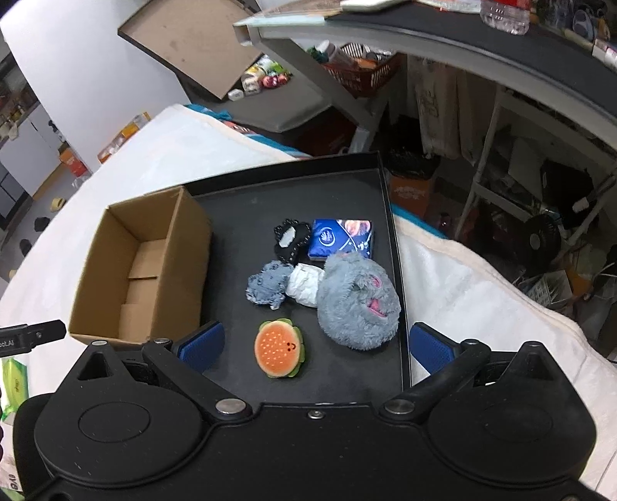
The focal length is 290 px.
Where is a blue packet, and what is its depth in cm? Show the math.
Position in the image: (332, 235)
Edges: (311, 240), (371, 240)
Size in the image = 371 - 311 = 60 px
Physical size ~ 7.2 cm
Distance = focal length * physical size / size in the image = 290 * 7.2 / 60 = 34.8 cm
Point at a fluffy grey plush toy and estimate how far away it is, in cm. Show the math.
Position in the image: (358, 305)
Edges: (347, 346), (371, 259)
Size in the image = sqrt((371 - 347)**2 + (346 - 259)**2) = 90 px
Physical size ~ 8.5 cm
Distance = focal length * physical size / size in the image = 290 * 8.5 / 90 = 27.4 cm
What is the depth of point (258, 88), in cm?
69.8
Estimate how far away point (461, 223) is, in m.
0.730
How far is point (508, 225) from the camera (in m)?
0.686
